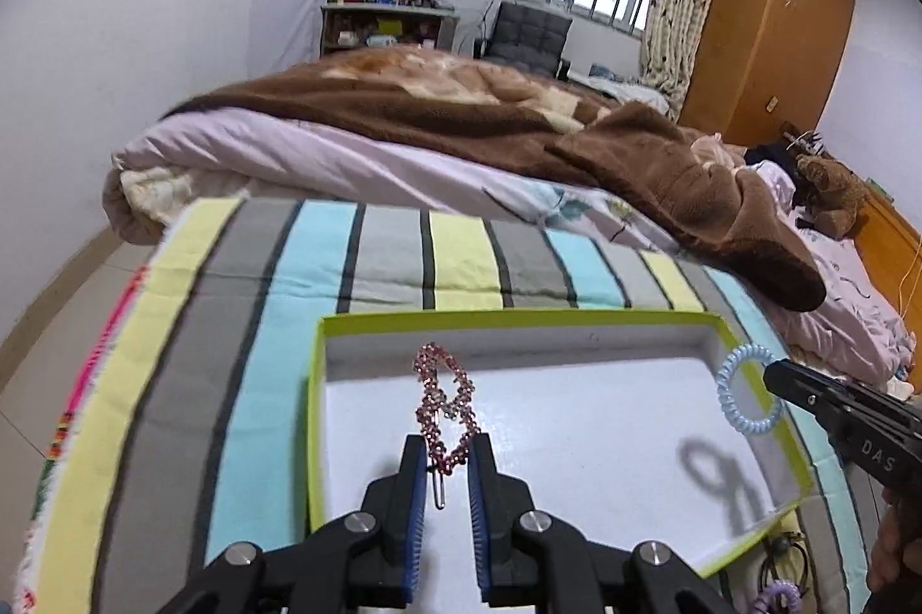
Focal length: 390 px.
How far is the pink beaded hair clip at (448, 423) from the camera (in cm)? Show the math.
Actual span ≈ 2.1 cm
Edge pixels: (421, 428), (477, 419)
Apparent span = √((477 − 421)² + (428 − 419)²) = 57 px
Depth = focal length × actual span / apparent span = 390 × 2.1 / 57 = 14.4 cm
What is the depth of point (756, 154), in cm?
109.5
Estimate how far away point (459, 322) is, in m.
0.196
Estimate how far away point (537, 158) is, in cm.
54.0
